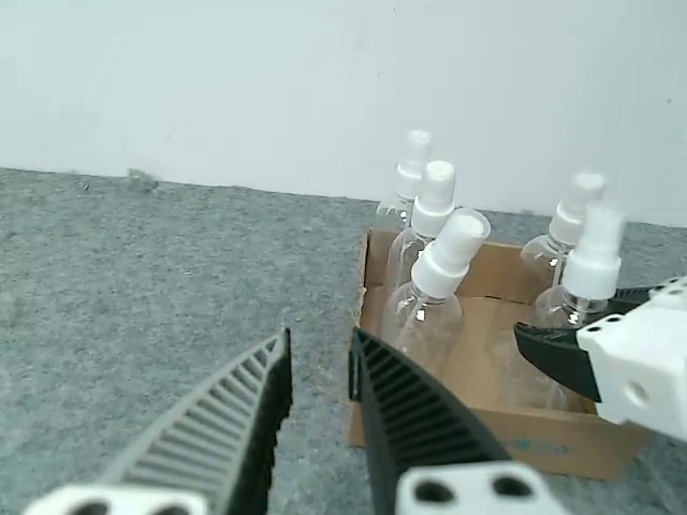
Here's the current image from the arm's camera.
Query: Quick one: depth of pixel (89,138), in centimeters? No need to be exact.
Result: 47 cm
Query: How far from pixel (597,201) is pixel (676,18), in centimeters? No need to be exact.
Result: 23 cm
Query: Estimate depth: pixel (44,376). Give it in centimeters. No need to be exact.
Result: 30 cm
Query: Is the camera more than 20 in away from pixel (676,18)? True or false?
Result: False
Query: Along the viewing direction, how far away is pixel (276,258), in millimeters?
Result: 400 mm
